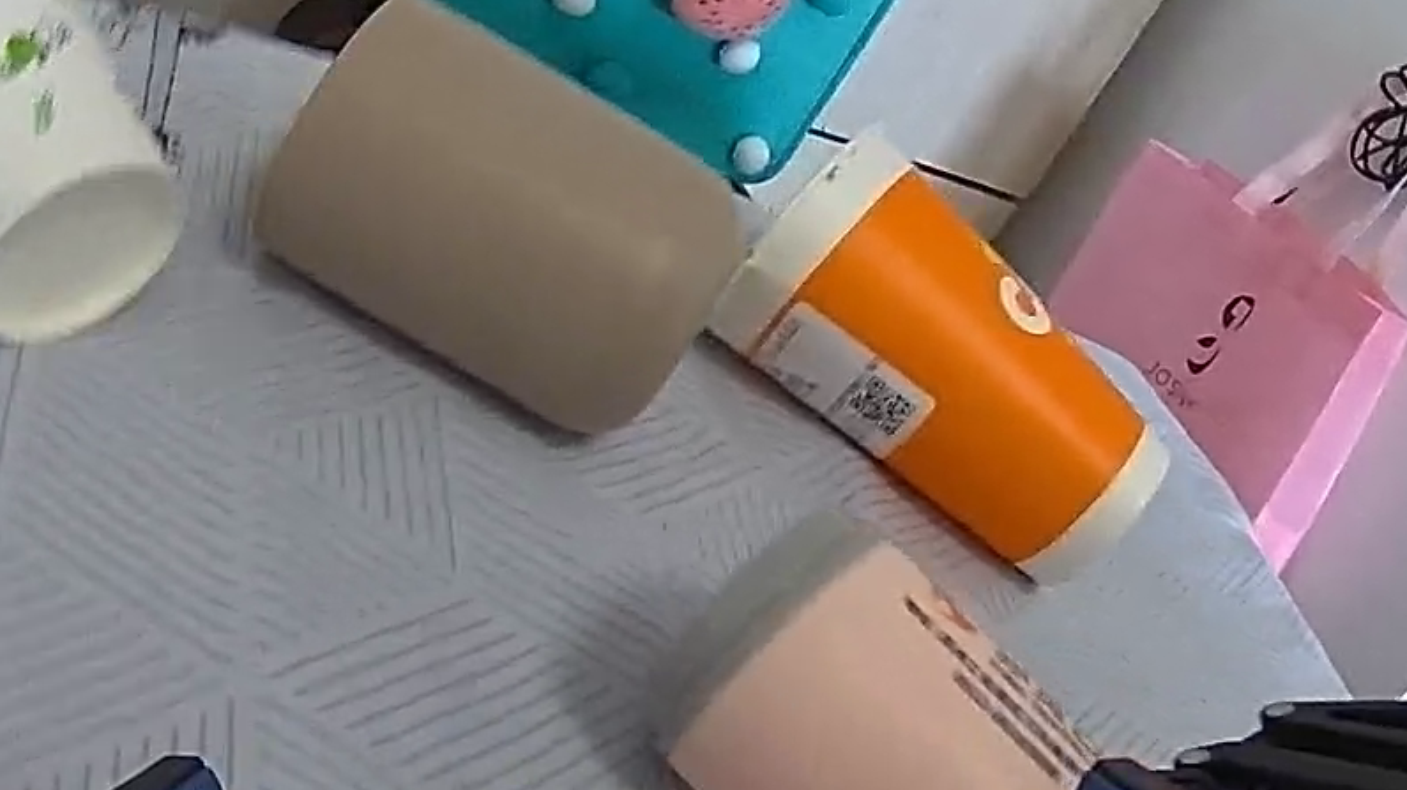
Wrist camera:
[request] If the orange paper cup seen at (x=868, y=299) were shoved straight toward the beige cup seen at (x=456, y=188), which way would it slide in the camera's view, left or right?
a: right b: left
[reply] b
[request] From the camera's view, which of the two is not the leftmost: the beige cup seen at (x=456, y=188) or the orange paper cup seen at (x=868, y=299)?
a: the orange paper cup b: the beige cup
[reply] a
